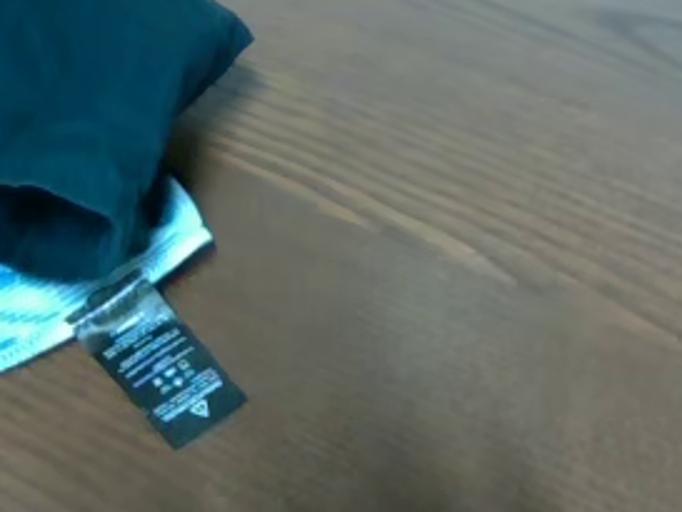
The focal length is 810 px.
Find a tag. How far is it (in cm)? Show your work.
Pixel: (133, 330)
Endpoints: (123, 386), (188, 331)
Size in the image = sqrt((188 - 123)^2 + (386 - 331)^2) = 85 px
Real size ≈ 2.8 cm
Distance from the camera = focal length * real size / size in the image = 810 * 2.8 / 85 = 26.7 cm
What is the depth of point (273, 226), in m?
0.33
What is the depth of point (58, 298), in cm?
27.6
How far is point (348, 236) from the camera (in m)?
0.33
